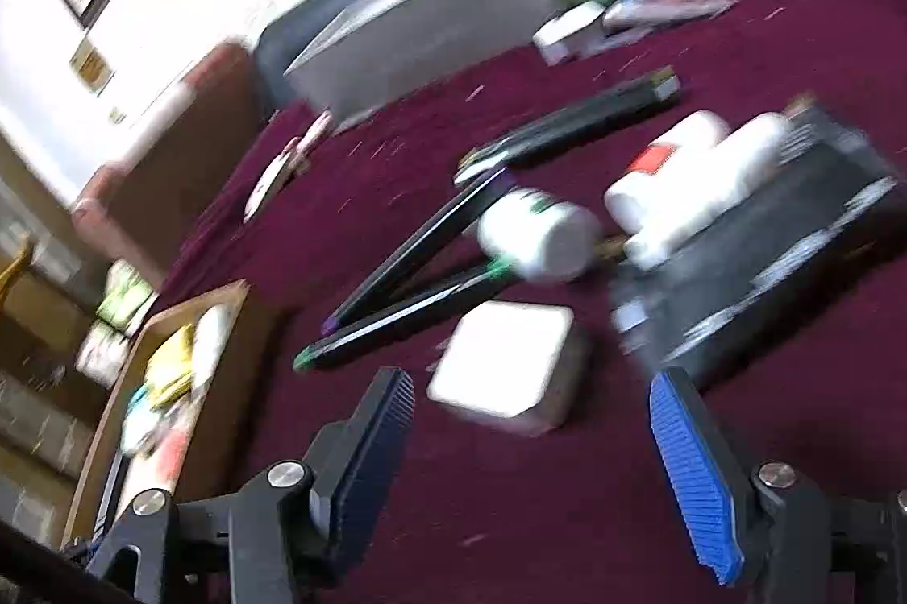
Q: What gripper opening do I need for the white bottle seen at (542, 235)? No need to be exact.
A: approximately 0.04 m
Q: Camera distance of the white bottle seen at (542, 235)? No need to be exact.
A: approximately 0.21 m
